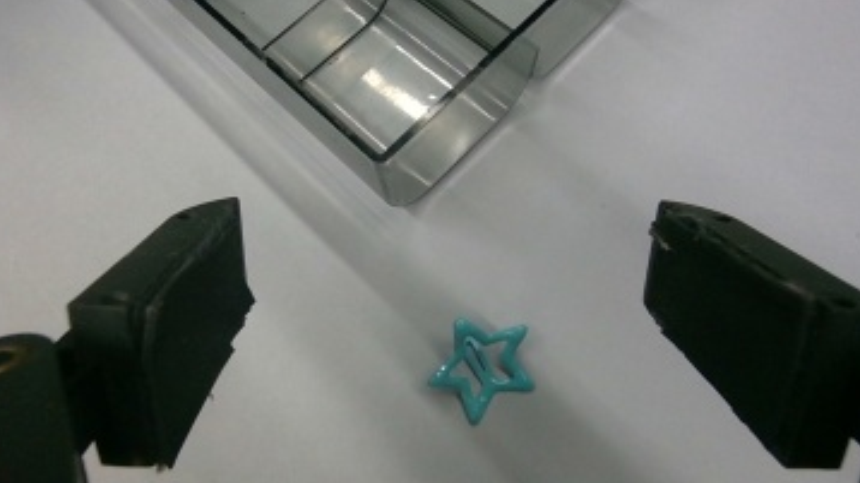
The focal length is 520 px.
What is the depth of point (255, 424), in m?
0.143
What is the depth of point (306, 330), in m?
0.151
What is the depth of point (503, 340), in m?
0.138
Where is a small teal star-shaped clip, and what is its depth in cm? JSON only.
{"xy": [472, 340], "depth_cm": 14.3}
